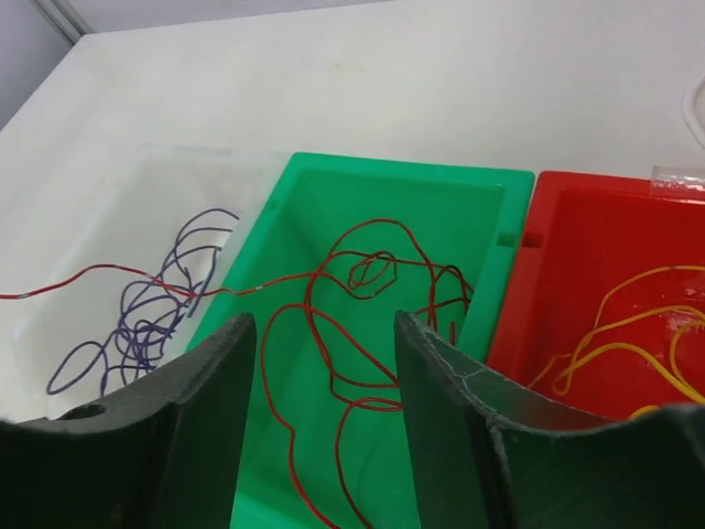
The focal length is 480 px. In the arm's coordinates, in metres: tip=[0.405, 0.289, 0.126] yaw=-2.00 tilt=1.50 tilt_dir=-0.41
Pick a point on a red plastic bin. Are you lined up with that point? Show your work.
Red plastic bin: at (609, 230)
Going straight down, the gripper lands at: (400, 422)
Error right in the picture ~ 0.103 m
Error up in the picture ~ 0.048 m
Picture right, in the arm's axes = (cos(yaw), sin(yaw)) = (cos(-2.00), sin(-2.00)) = (-0.416, -0.909)
Picture up, in the arm's axes = (-sin(yaw), cos(yaw)) = (0.909, -0.416)
Move = error right * picture right + error up * picture up = 0.103 * (-0.416, -0.909) + 0.048 * (0.909, -0.416) = (0.001, -0.114) m
Goal = tip + move = (0.405, 0.289) + (0.001, -0.114) = (0.406, 0.175) m
Length of the move = sqrt(0.001**2 + (-0.114)**2) = 0.114 m
Lined up (within 0.02 m)? 0.114 >= 0.02, so no
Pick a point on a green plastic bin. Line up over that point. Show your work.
Green plastic bin: at (461, 204)
Going straight down, the gripper lands at: (400, 422)
Error right in the picture ~ 0.049 m
Error up in the picture ~ 0.072 m
Picture right, in the arm's axes = (cos(yaw), sin(yaw)) = (cos(-2.00), sin(-2.00)) = (-0.416, -0.909)
Picture up, in the arm's axes = (-sin(yaw), cos(yaw)) = (0.909, -0.416)
Move = error right * picture right + error up * picture up = 0.049 * (-0.416, -0.909) + 0.072 * (0.909, -0.416) = (0.045, -0.074) m
Goal = tip + move = (0.405, 0.289) + (0.045, -0.074) = (0.450, 0.215) m
Length of the move = sqrt(0.045**2 + (-0.074)**2) = 0.087 m
Lined up to begin with (within 0.02 m)? 0.087 >= 0.02, so no
